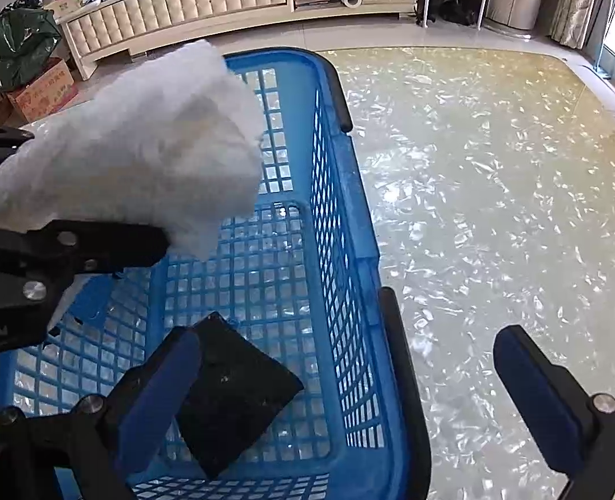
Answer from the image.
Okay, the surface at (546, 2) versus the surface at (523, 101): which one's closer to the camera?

The surface at (523, 101)

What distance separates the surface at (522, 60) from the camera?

39.4 centimetres

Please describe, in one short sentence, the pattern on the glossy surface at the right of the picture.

The surface has a marbled pattern of pale, shiny, irregular flecks.

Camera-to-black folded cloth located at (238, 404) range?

20.0 centimetres

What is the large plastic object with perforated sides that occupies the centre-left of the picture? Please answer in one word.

Basket

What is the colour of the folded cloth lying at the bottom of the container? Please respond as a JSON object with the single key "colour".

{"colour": "black"}

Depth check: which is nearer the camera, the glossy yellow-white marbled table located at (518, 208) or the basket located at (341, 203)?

The basket

